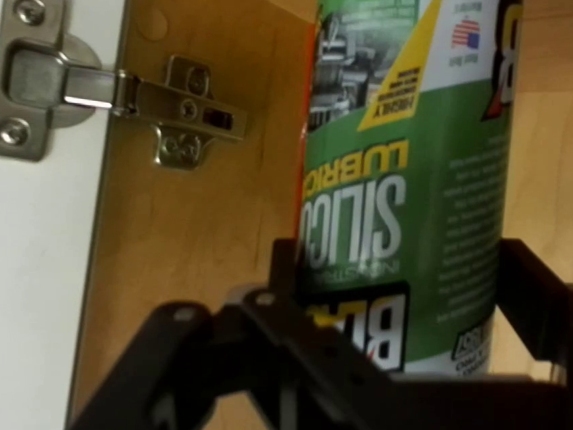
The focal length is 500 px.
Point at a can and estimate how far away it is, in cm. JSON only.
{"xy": [405, 134], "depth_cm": 13.4}
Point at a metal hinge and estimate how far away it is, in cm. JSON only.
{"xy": [54, 85], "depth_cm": 19.4}
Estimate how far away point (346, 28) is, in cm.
14.0
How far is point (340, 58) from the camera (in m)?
0.141
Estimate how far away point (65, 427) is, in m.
0.213
